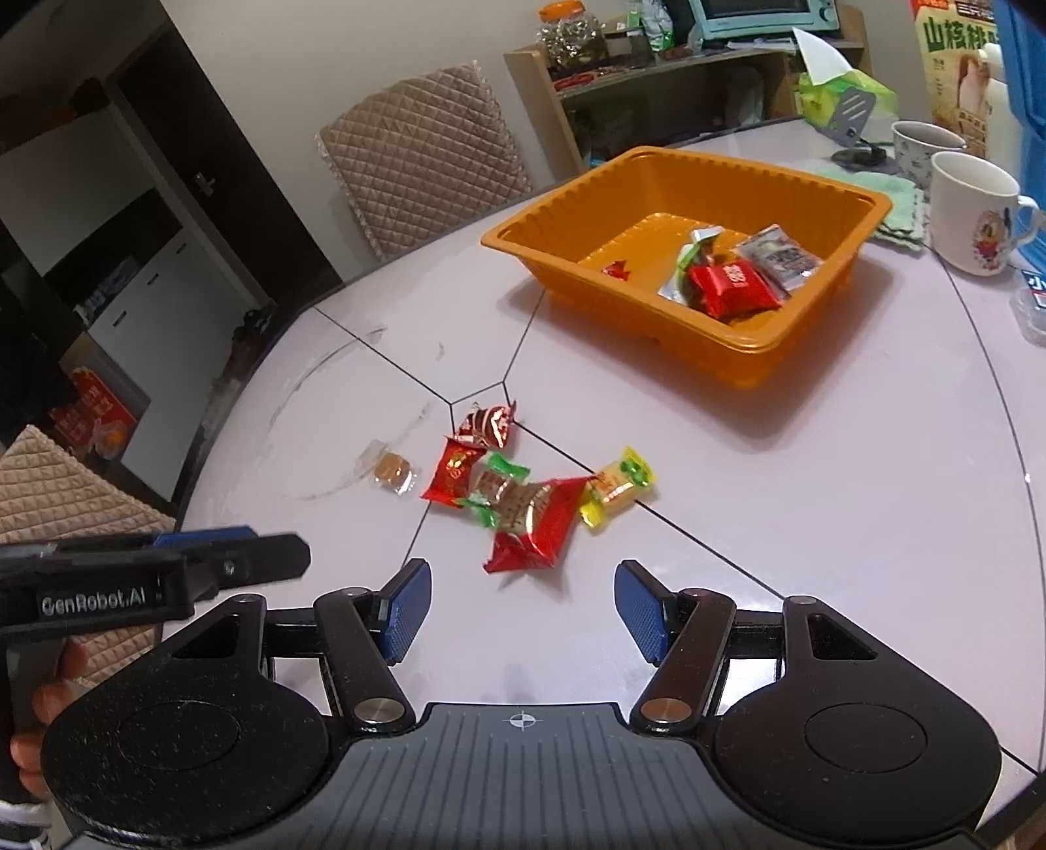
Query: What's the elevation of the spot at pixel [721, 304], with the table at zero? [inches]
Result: roughly 1.0 inches
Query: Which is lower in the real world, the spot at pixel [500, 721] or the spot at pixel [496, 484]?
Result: the spot at pixel [496, 484]
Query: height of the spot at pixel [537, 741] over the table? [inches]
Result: roughly 6.9 inches
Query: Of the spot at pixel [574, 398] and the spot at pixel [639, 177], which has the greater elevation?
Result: the spot at pixel [639, 177]
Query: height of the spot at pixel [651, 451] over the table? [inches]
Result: roughly 0.0 inches
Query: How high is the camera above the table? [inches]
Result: roughly 9.2 inches
